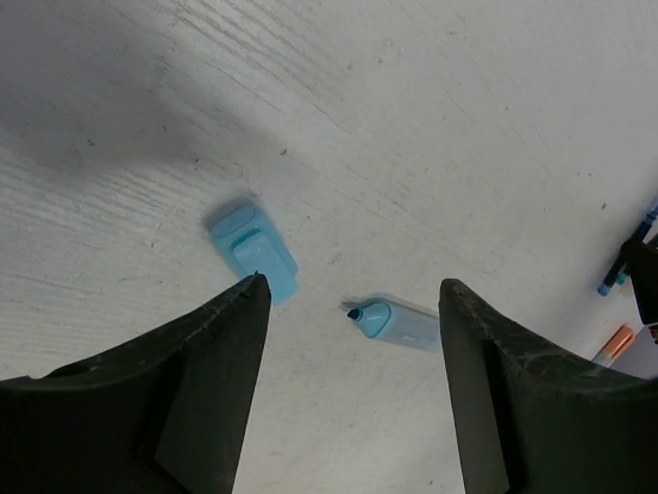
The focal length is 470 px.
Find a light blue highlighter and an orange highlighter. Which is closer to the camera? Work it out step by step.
Light blue highlighter: at (248, 239), depth ≈ 18.0 cm
Orange highlighter: at (622, 338), depth ≈ 59.9 cm
Depths: 18.0 < 59.9
Closer to the camera: light blue highlighter
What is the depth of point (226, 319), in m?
0.11
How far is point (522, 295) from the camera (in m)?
0.39
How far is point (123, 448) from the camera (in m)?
0.06
